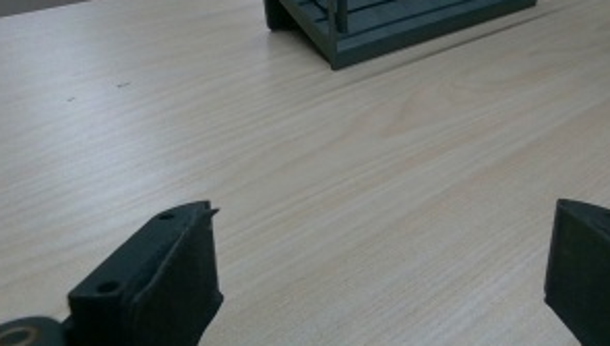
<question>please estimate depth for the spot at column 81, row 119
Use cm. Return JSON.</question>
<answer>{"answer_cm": 31.4}</answer>
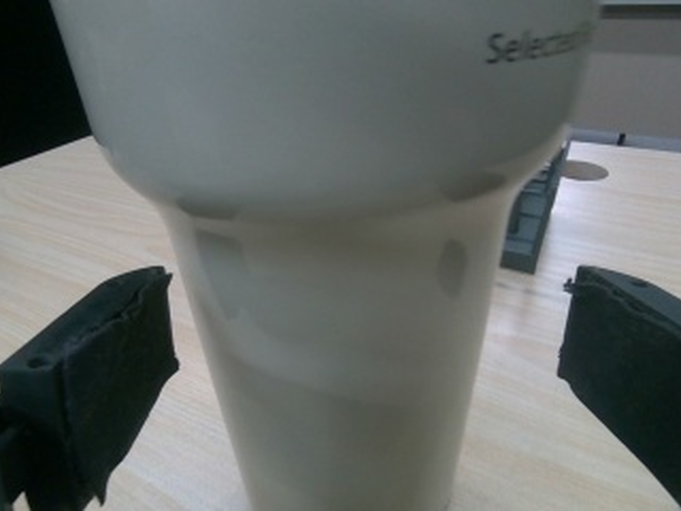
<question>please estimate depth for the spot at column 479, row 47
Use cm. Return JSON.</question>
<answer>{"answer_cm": 6.2}</answer>
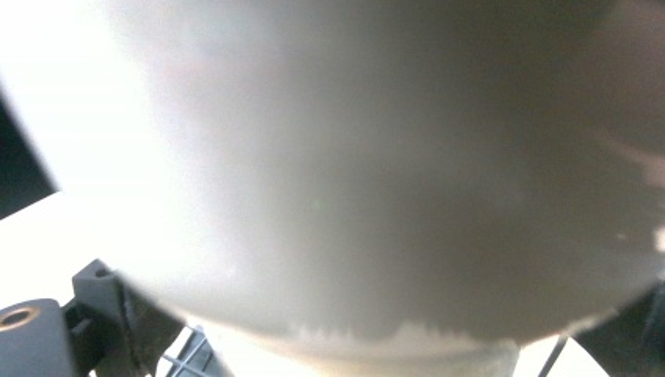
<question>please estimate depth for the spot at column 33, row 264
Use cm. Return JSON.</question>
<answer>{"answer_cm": 31.6}</answer>
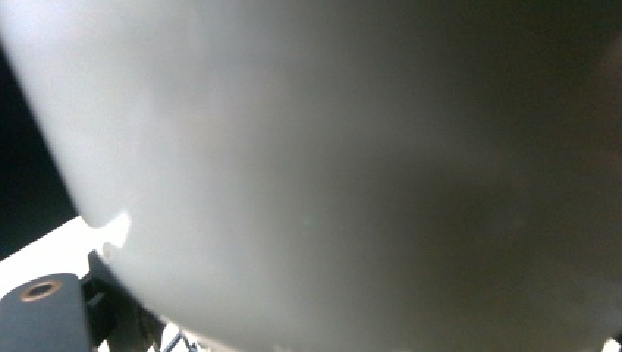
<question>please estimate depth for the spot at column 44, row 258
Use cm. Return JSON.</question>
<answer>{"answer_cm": 39.0}</answer>
